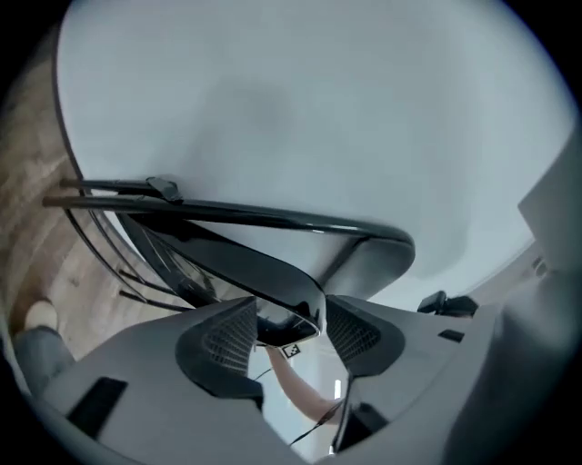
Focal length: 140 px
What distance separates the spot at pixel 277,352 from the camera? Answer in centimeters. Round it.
Around 38cm.
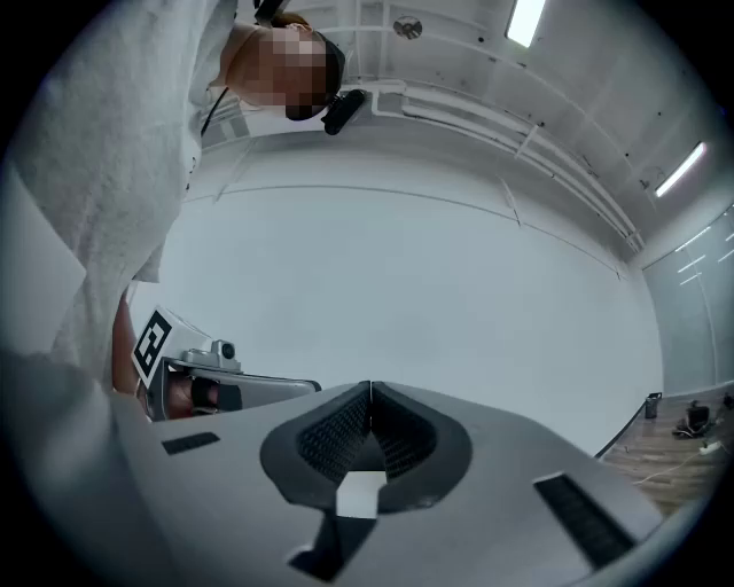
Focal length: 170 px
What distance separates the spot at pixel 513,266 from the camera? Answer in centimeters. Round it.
Around 93cm.
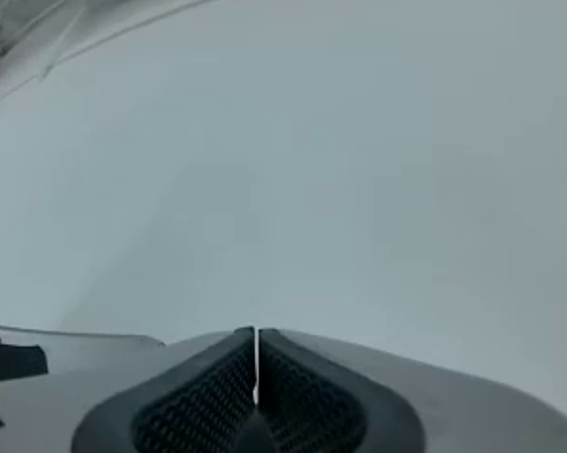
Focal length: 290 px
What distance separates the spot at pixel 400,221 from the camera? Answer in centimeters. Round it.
Around 38cm.
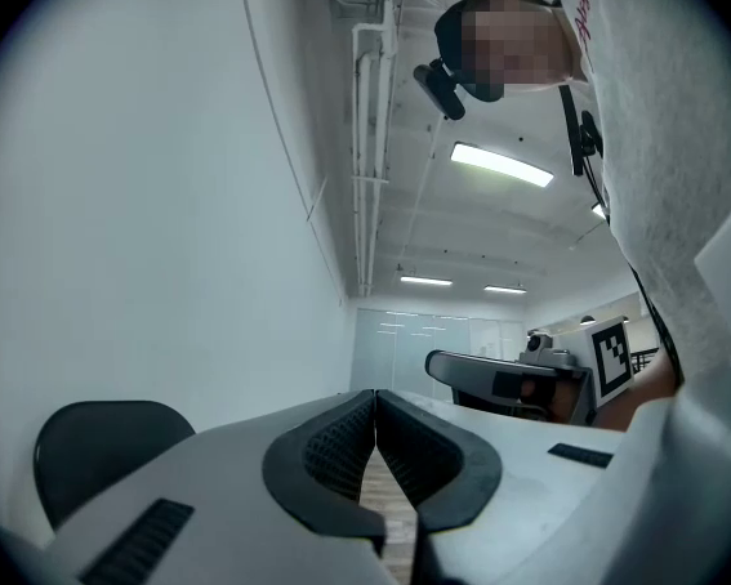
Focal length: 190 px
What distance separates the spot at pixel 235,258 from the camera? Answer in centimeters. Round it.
Around 76cm.
